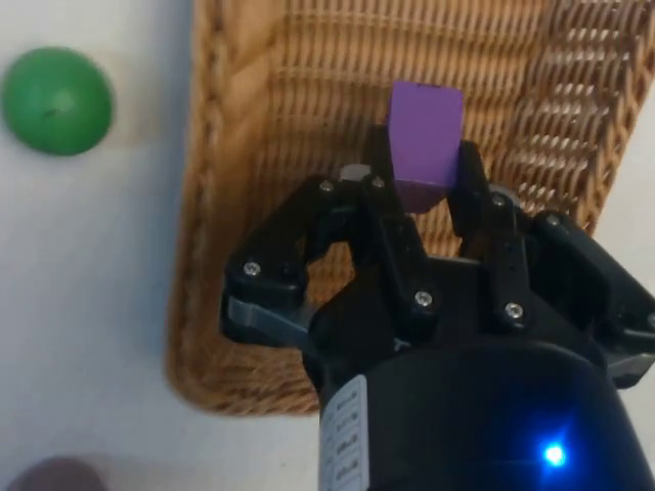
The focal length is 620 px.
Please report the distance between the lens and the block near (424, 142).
0.224 meters
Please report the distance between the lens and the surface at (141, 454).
0.386 meters
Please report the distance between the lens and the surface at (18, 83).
0.240 meters
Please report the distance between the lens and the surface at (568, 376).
0.116 meters
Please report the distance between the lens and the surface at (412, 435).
0.106 meters
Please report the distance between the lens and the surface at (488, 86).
0.312 meters
